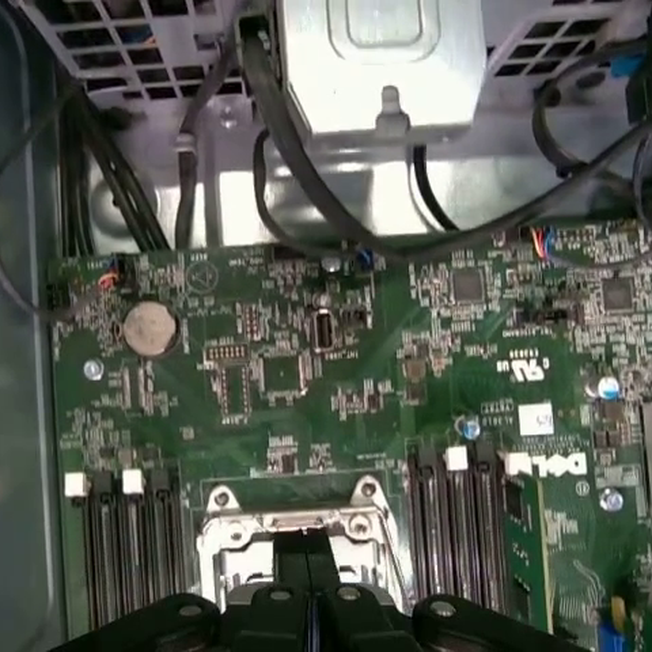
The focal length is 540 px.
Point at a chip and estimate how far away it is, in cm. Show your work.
Pixel: (466, 279)
Opposite edges: (468, 268), (468, 302)
Size in pixels = 302 - 268 = 34 px
Physical size ≈ 1.3 cm
Distance from the camera = focal length · physical size / size in pixels = 540 · 1.3 / 34 = 20.6 cm
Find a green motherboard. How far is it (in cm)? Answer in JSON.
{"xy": [481, 400], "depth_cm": 20.6}
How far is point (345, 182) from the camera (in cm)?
22.3
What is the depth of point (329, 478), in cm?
20.6
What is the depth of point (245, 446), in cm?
20.7
